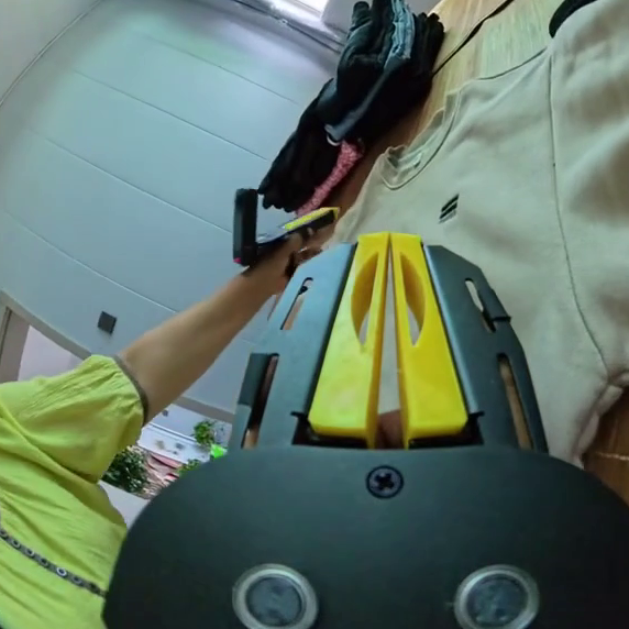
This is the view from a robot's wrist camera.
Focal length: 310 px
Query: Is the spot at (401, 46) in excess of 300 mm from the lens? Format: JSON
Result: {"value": true}
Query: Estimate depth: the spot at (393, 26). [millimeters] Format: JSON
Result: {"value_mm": 485}
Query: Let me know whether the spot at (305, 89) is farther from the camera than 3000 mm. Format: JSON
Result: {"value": false}
